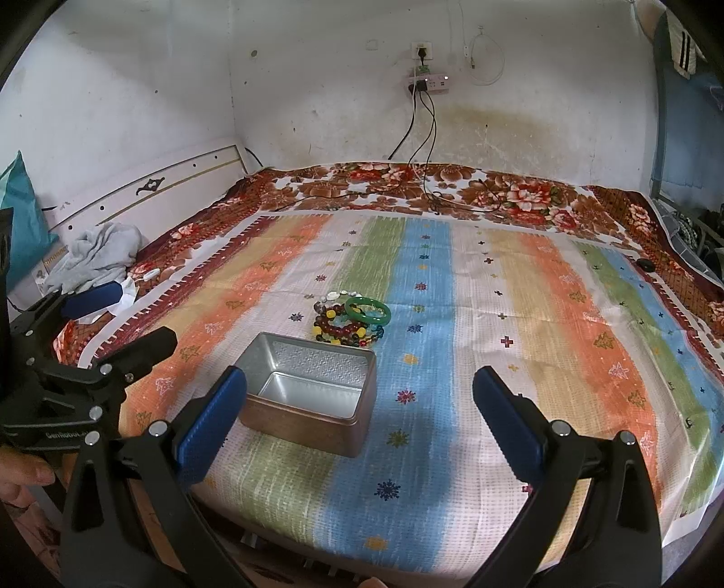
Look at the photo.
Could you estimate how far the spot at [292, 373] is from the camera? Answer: Roughly 0.335 m.
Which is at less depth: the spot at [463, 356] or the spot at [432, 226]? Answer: The spot at [463, 356], it seems.
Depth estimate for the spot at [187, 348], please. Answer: That's 0.370 m.
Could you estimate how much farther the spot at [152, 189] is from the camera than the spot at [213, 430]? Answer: About 0.719 m.
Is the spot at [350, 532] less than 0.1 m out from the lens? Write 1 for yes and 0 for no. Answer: 0
